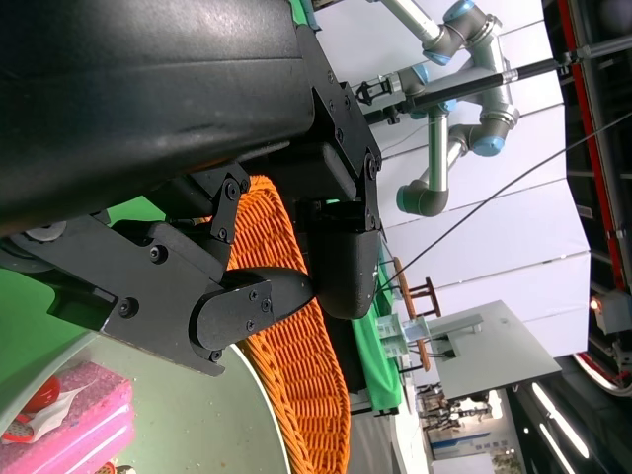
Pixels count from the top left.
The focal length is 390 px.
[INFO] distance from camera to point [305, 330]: 0.46 meters
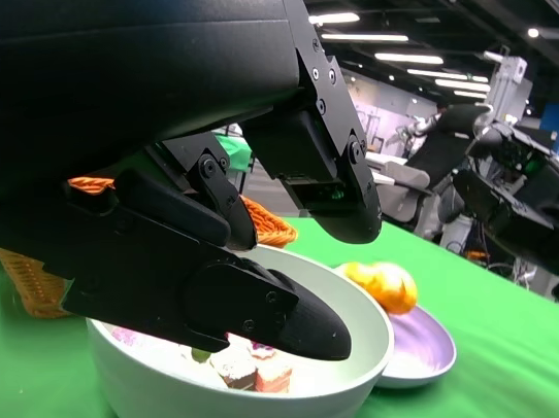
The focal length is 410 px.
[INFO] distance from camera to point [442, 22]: 5.37 meters
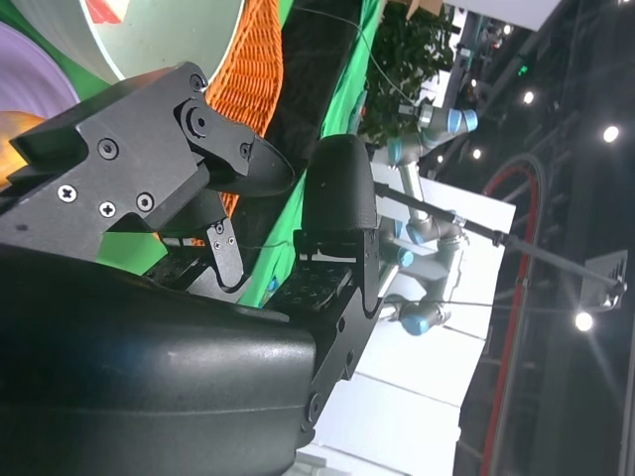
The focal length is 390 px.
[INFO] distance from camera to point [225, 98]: 0.50 meters
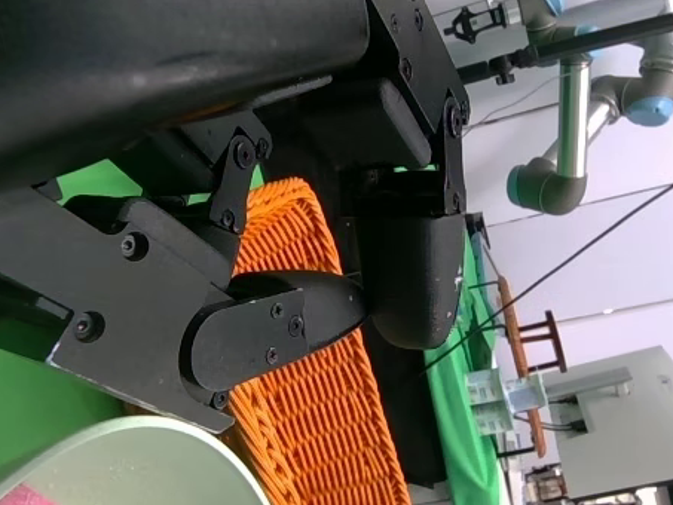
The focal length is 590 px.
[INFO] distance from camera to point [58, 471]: 0.20 meters
